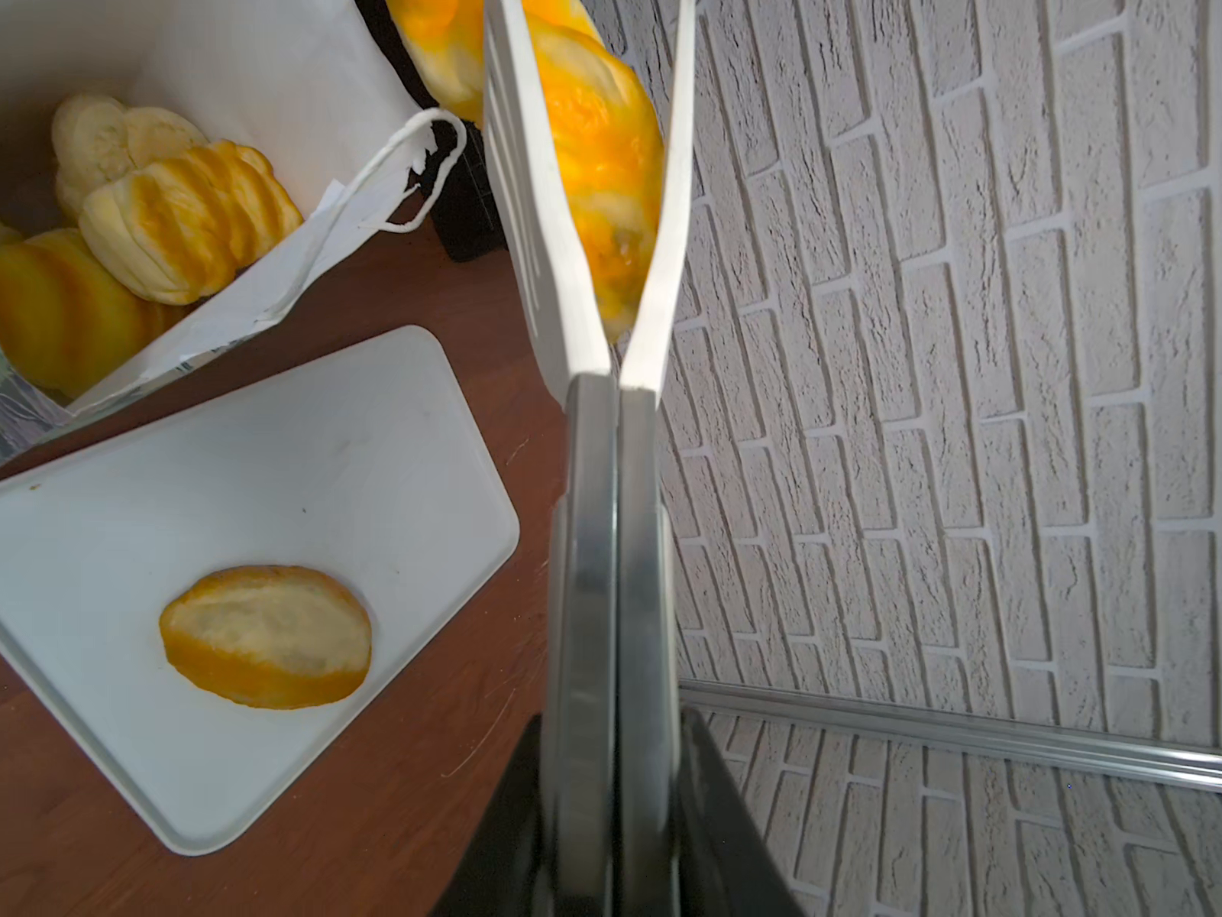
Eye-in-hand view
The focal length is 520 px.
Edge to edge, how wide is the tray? around 10.7in
